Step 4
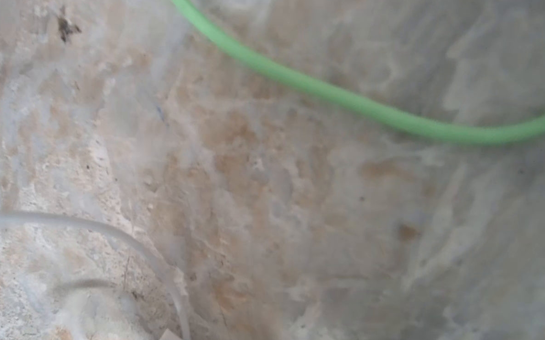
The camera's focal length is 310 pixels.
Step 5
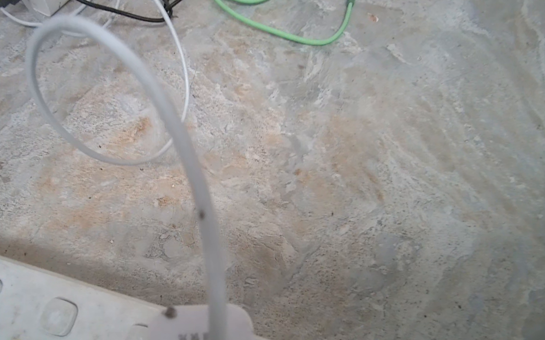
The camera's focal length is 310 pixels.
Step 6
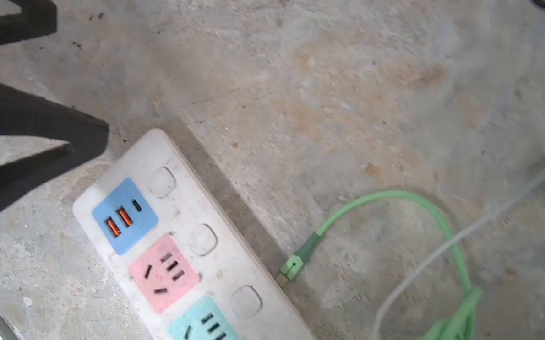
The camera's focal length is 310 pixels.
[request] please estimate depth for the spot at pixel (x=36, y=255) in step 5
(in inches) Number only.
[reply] 6.3
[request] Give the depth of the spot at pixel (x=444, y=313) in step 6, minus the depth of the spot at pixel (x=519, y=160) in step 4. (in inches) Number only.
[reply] 4.3
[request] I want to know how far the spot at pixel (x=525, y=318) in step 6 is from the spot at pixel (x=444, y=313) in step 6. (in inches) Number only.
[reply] 1.6
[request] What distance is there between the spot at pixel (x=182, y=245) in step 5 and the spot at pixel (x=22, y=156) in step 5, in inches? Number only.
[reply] 5.3
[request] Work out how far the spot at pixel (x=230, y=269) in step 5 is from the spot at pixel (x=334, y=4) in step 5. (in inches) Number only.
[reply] 9.9
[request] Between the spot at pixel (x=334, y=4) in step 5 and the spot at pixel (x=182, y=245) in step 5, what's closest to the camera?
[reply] spot at pixel (x=182, y=245) in step 5
